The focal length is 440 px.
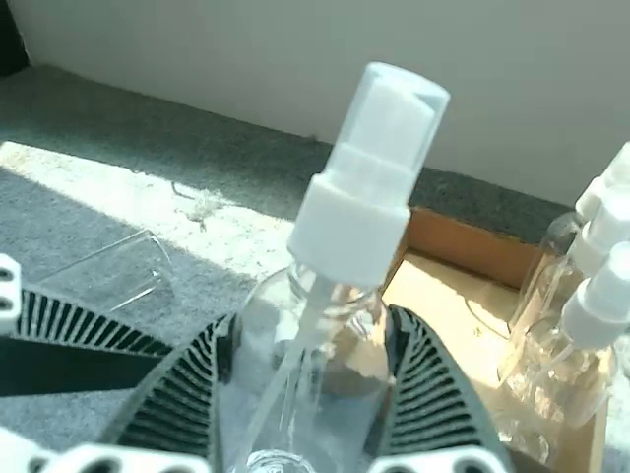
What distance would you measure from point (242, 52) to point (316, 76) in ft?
0.299

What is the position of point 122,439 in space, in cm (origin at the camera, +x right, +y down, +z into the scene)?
(-3.4, 3.3, 7.3)

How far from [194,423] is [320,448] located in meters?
0.042

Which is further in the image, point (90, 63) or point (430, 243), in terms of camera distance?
point (90, 63)

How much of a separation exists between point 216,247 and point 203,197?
0.075 metres

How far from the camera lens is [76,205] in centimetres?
41.6

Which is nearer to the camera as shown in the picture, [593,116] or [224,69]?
[593,116]

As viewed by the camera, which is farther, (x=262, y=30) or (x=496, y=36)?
(x=262, y=30)

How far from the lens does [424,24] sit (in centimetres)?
39.1

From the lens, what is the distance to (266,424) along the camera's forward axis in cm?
11.0

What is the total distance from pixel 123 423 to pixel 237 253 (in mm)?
298

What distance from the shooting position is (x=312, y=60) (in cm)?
45.9

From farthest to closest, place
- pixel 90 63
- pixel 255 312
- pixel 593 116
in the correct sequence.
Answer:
1. pixel 90 63
2. pixel 593 116
3. pixel 255 312

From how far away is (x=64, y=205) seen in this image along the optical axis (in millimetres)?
416

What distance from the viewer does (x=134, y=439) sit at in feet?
0.244

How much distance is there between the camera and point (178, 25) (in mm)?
506

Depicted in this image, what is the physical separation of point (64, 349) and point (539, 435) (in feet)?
0.853

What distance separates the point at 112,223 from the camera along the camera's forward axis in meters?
0.398

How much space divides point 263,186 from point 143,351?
1.050 feet

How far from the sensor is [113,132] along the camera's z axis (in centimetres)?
51.7

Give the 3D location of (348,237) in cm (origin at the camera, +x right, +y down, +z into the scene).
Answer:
(0.5, 0.0, 10.3)

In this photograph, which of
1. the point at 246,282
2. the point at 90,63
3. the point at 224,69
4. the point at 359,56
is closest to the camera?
the point at 246,282

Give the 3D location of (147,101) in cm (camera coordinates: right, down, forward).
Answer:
(-23.1, -17.5, 57.6)
